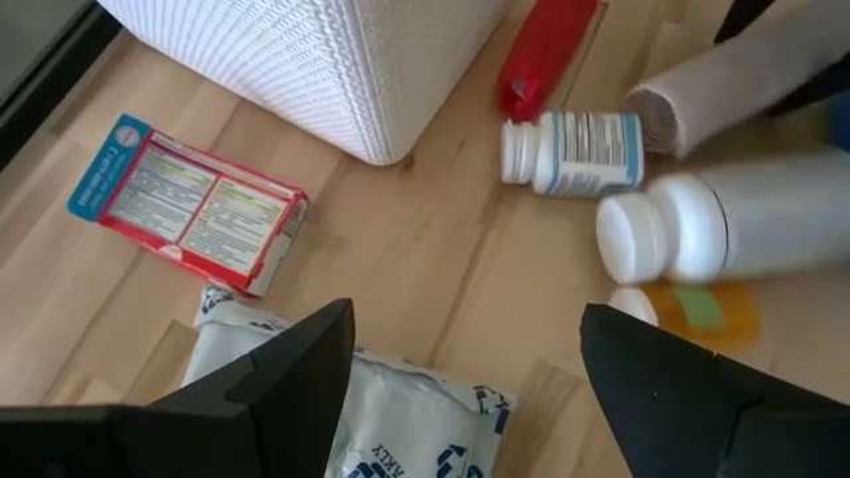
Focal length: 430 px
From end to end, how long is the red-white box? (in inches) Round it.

5

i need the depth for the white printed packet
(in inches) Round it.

9

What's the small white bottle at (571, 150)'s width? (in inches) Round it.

2

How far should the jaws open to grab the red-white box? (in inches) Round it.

3

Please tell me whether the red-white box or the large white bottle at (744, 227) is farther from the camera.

red-white box

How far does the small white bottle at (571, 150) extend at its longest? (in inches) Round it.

4

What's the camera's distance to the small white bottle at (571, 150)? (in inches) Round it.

11

